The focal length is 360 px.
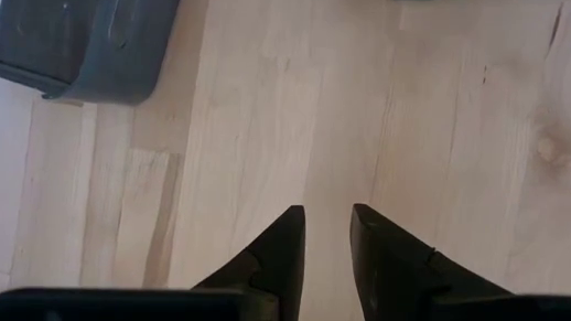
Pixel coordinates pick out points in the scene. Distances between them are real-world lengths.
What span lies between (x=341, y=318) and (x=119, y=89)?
21.6 cm

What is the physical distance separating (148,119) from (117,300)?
10.20 inches

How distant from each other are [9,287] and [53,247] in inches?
2.18

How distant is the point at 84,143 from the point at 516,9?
0.327m

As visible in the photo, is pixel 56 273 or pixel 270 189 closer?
pixel 270 189

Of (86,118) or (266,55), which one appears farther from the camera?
(86,118)

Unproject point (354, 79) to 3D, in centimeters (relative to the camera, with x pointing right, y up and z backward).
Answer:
(4.8, 5.6, -24.5)

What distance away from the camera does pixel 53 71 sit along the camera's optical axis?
290 mm

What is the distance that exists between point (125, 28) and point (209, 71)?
0.214 ft

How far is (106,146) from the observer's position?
11.15 inches

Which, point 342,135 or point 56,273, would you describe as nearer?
point 342,135

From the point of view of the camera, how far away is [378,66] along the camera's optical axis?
0.242 metres

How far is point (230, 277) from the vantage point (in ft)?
0.211

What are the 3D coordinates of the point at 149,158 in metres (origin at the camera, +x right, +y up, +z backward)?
(-0.104, 0.002, -0.276)

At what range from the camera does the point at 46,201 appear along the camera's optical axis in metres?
0.294

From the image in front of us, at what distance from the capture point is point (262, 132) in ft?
0.849

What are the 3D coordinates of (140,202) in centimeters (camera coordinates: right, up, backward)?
(-11.2, -3.2, -27.8)

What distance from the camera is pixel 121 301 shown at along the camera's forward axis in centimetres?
3.6

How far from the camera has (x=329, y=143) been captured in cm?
24.9

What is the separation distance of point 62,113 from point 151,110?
0.260 feet

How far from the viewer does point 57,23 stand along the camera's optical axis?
11.38 inches
